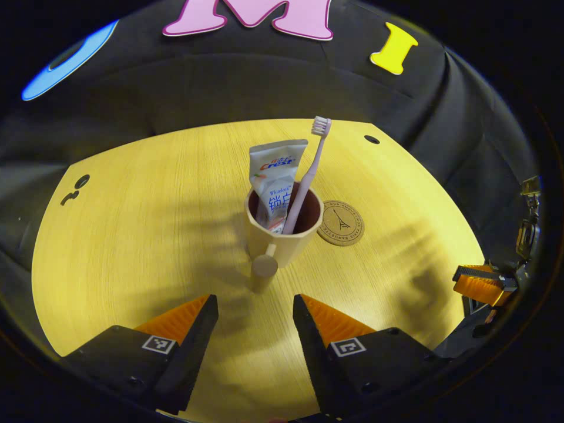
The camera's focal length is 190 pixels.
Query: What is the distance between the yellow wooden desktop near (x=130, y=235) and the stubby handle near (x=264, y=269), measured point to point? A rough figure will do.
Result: about 9 inches
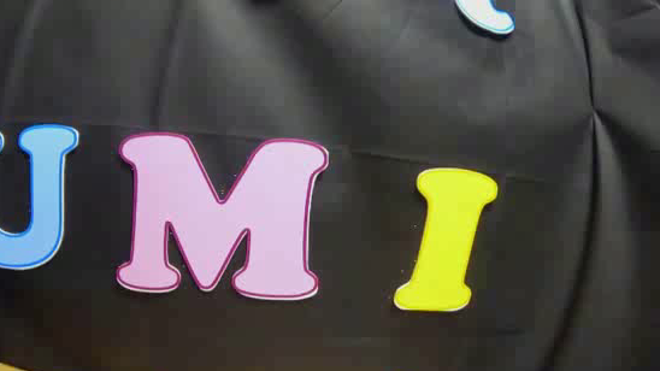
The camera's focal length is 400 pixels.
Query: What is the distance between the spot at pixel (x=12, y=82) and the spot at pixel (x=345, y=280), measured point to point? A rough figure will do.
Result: about 30 inches
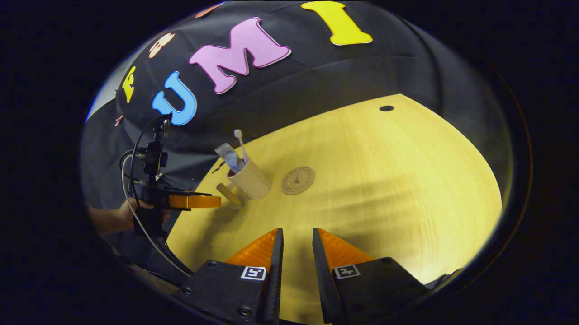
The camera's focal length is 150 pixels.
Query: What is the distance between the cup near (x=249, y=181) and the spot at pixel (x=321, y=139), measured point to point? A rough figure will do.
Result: about 10 inches
